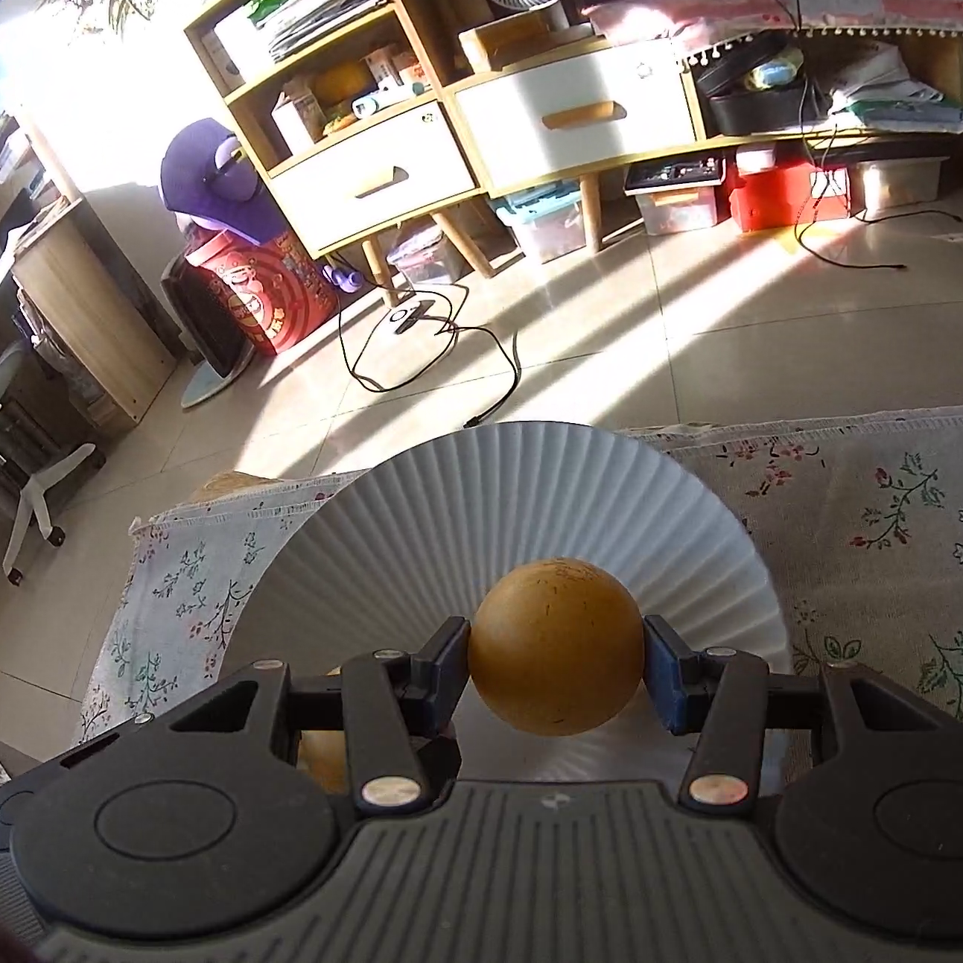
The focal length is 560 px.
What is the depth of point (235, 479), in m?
0.422
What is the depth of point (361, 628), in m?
0.211
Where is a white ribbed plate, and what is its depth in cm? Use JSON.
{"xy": [411, 544], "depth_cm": 22.1}
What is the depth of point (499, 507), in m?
0.215
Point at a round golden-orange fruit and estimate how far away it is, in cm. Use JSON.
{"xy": [556, 648], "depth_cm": 11.9}
